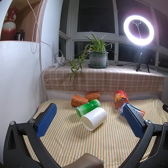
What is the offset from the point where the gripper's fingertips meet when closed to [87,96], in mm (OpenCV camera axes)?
(11, 42, 332)

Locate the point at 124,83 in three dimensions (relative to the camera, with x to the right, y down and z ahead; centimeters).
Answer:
(24.6, -0.2, 44.7)

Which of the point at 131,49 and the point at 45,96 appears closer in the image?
the point at 45,96

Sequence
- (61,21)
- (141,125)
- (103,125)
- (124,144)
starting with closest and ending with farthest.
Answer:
(141,125)
(124,144)
(103,125)
(61,21)

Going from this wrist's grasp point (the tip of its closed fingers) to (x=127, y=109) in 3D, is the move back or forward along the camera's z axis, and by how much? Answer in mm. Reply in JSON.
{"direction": "back", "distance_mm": 42}

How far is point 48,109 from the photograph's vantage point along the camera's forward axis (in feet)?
0.294

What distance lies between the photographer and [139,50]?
1011 millimetres

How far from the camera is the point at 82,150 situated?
0.200 metres

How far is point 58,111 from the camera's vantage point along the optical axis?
1.300ft

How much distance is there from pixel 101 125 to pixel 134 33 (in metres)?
0.645

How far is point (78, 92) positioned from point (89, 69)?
6.11 inches

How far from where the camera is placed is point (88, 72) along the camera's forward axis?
1.489ft

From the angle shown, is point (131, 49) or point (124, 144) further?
point (131, 49)

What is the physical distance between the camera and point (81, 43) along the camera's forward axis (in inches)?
43.28

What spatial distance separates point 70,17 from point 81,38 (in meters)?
0.410

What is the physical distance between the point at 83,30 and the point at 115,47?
0.558 meters

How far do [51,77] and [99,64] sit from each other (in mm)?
325

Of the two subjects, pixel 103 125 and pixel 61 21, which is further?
pixel 61 21

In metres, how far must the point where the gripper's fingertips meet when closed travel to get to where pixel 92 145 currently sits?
0.203

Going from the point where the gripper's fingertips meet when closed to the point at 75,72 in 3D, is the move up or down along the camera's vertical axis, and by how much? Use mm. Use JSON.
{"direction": "up", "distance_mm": 97}

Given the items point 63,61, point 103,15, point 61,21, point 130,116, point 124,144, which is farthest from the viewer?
point 103,15

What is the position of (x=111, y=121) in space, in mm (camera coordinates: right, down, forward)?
(124, 175, 321)

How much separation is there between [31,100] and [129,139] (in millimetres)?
534

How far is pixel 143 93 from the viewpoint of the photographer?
1.499 feet

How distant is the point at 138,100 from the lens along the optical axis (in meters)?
0.448

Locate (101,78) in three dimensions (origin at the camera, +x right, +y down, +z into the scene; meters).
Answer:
(0.105, -0.033, 0.456)

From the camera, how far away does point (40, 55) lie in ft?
1.479
